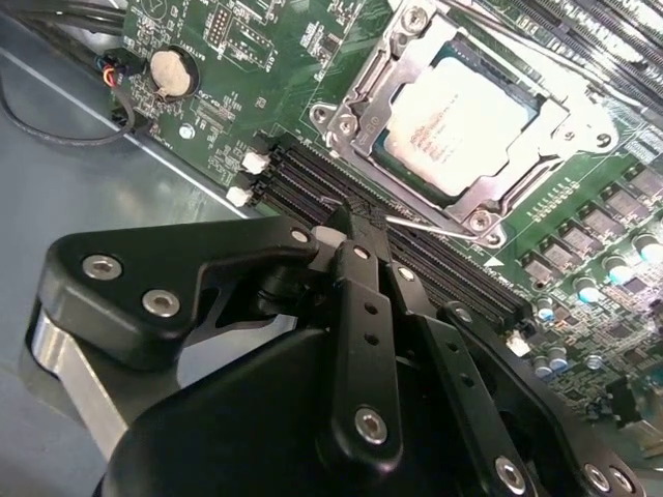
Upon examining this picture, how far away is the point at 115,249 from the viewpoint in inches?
2.96

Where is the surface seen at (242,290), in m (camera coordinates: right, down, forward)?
(-0.022, 0.011, 0.106)

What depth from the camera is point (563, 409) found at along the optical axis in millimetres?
93

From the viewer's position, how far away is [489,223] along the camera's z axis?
17.4cm

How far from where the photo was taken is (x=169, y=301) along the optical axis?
7.0cm

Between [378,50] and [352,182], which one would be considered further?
[352,182]

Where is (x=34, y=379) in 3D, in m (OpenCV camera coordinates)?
(-0.055, 0.025, 0.076)

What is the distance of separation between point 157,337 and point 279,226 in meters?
0.050

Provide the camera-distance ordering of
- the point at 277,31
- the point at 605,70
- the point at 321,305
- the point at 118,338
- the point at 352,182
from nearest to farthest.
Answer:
the point at 118,338, the point at 321,305, the point at 605,70, the point at 277,31, the point at 352,182

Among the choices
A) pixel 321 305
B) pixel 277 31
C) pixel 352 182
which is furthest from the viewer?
pixel 352 182

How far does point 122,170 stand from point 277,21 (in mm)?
113

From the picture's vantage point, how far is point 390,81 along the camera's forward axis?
0.510ft

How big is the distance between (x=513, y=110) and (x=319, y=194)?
89mm

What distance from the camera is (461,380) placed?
0.273ft

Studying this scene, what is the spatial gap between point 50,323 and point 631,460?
0.794ft

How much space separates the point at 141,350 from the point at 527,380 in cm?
8.6

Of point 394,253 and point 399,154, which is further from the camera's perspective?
point 394,253

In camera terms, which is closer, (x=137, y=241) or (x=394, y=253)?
(x=137, y=241)

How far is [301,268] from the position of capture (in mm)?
108

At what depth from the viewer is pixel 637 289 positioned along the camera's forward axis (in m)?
0.175

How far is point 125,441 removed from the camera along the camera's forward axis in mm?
53

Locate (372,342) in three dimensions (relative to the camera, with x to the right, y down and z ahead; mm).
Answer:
(9, 19, 84)

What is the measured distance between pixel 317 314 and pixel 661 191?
142 millimetres
